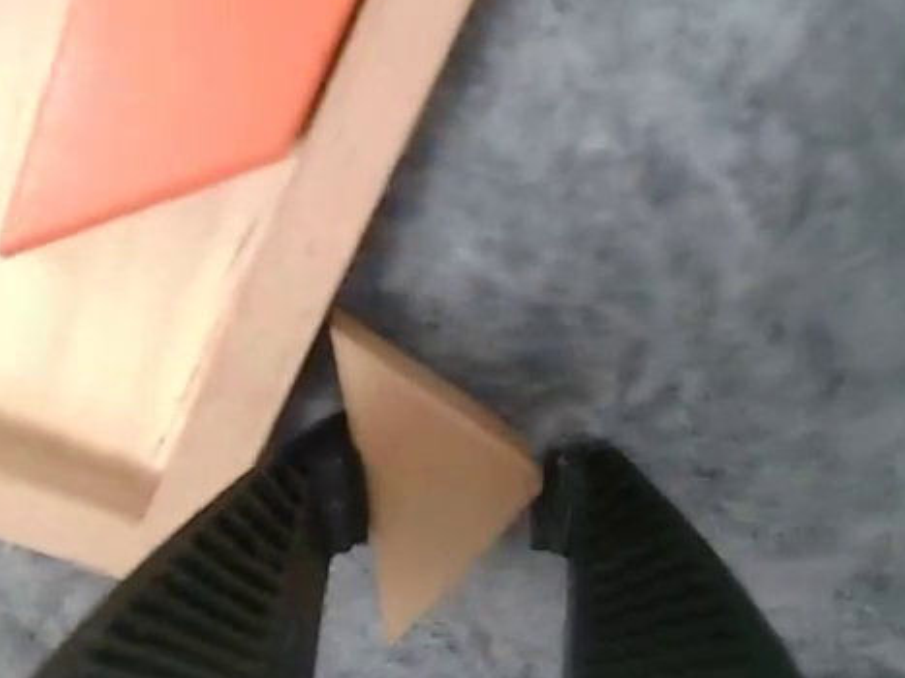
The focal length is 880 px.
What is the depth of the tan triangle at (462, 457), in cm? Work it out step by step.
Actual span ≈ 2.1 cm
Edges: (367, 475), (522, 447)
Apparent span = √((522 - 367)² + (475 - 447)²) = 158 px
Depth = focal length × actual span / apparent span = 880 × 2.1 / 158 = 11.7 cm
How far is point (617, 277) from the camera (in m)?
0.114
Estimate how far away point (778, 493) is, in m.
0.128
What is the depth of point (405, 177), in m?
0.109
